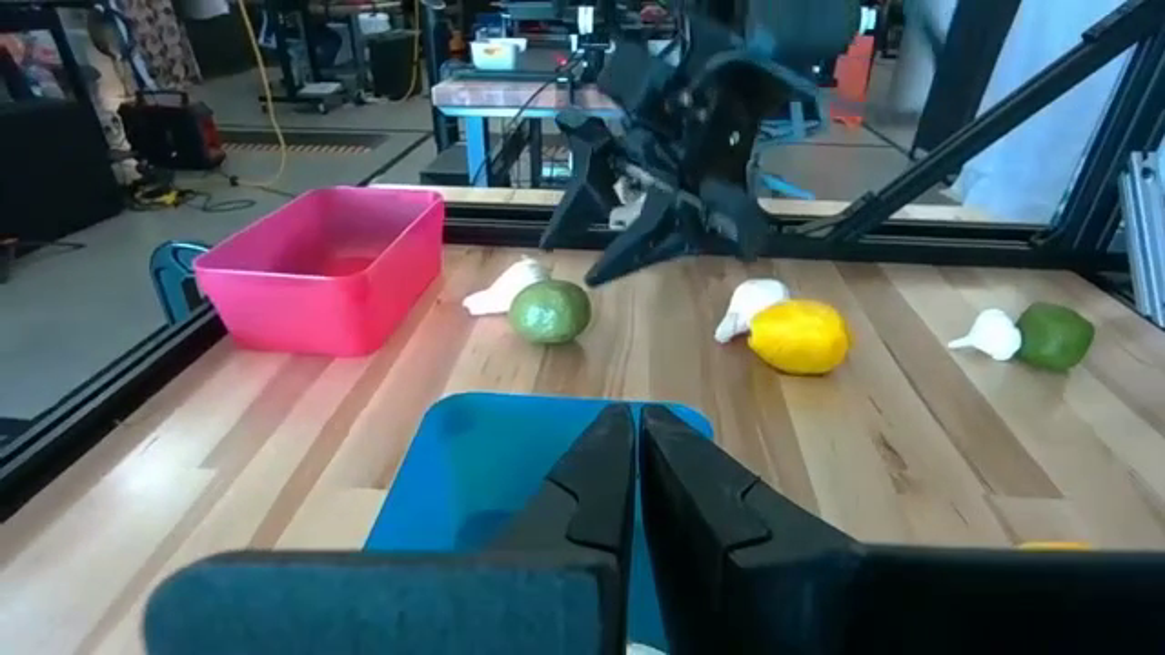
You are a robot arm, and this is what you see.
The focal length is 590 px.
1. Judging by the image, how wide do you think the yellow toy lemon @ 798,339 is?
Looks like 2.5 inches.
